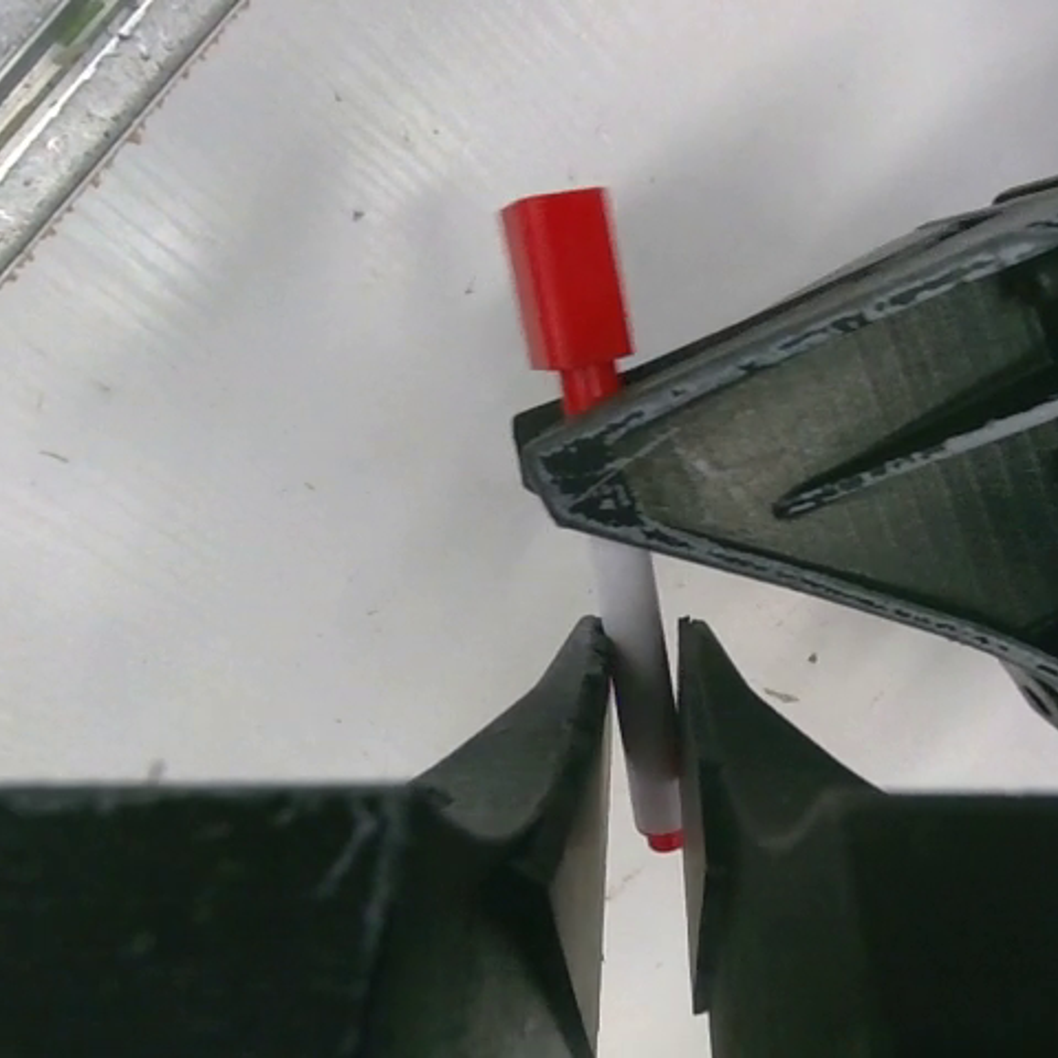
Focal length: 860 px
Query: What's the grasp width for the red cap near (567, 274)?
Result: 1.4 cm
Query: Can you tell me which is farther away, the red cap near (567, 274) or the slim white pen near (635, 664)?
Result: The slim white pen
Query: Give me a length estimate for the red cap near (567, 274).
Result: 2.8 cm
